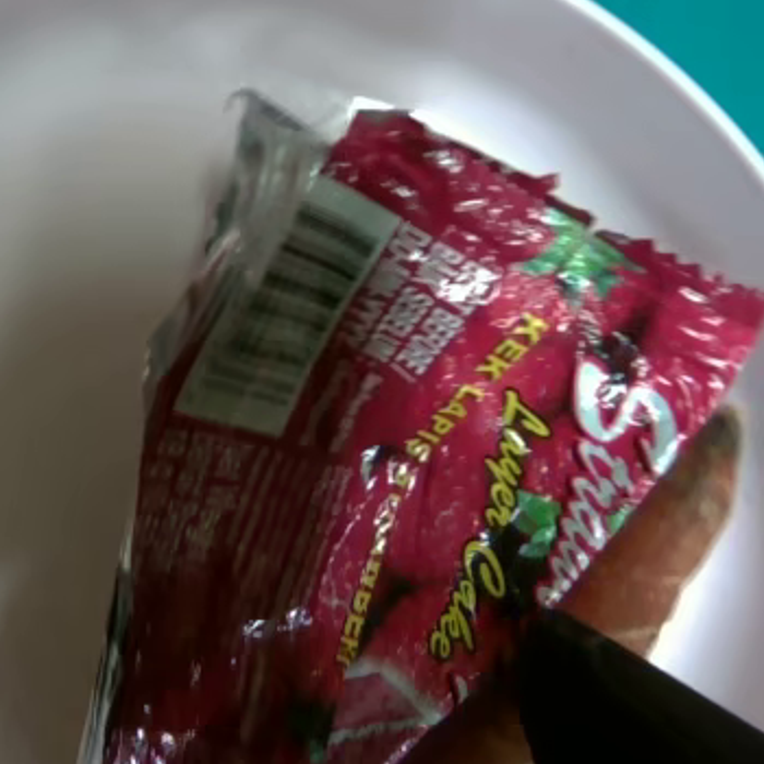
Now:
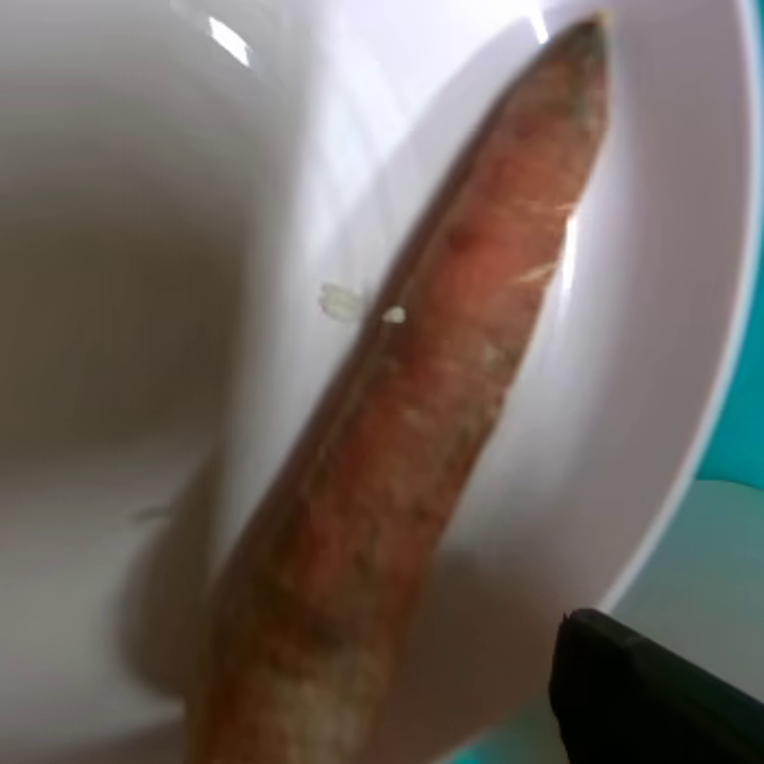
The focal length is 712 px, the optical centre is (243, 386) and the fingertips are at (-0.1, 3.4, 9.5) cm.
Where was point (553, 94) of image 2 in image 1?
[672, 478]
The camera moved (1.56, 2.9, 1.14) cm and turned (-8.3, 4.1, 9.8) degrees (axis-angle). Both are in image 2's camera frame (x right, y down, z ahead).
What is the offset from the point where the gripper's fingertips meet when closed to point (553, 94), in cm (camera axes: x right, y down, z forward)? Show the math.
In image 1: (672, 478)
Lens distortion: small
With the camera's turn undone = (672, 478) rotated by (8.3, -4.1, -9.8) degrees = (605, 306)
Parallax in y = 306 - 94 = 212 px
Pixels from centre = 306 - 386 = -80 px
Depth = (focal length * move down - pixels from centre * move ahead) / parallax = (712 * 2.9 - (-80) * 1.14) / 212 = (2064.8 - (-91.2)) / 212 = 2156 / 212 = 10.2 cm
Right of the camera = (x - centre x) * depth / focal length = (553 - 243) * 10.2 / 712 = 4.4 cm
Down from the camera = (y - centre y) * depth / focal length = (94 - 386) * 10.2 / 712 = -4.2 cm
Offset = (right, down, depth) - fingertips = (4.4, -4.2, 10.2) - (-0.1, 3.4, 9.5) = (4.5, -7.6, 0.7) cm
Between the fingers? no
